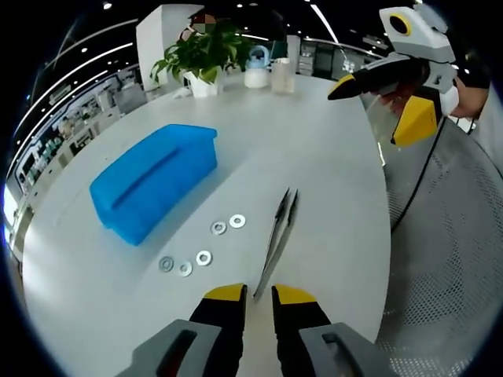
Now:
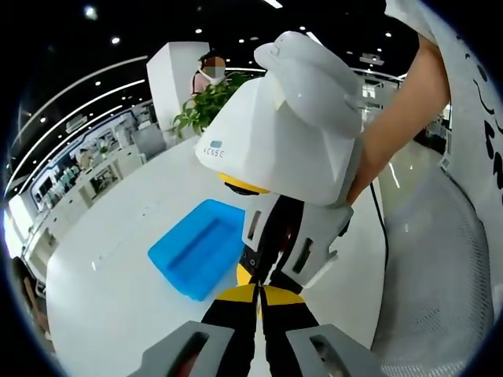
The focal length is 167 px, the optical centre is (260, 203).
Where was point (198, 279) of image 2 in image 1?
[129, 206]
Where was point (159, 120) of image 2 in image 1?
[144, 82]
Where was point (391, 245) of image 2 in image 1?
[396, 195]
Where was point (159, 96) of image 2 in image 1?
[145, 59]
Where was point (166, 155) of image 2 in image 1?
[143, 107]
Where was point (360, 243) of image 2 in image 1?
[358, 183]
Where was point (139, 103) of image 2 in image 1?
[125, 67]
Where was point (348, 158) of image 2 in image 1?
moved
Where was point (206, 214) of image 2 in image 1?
[165, 141]
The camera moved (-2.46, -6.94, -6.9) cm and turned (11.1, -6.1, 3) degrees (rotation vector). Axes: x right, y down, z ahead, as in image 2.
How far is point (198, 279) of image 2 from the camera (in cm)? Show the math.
Match in image 1: (129, 206)
Lens distortion: too large to triangulate
Estimated depth ≈ 19.8 cm
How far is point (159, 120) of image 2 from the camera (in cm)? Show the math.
Match in image 1: (144, 82)
Lens distortion: too large to triangulate
Estimated depth ≈ 268.0 cm
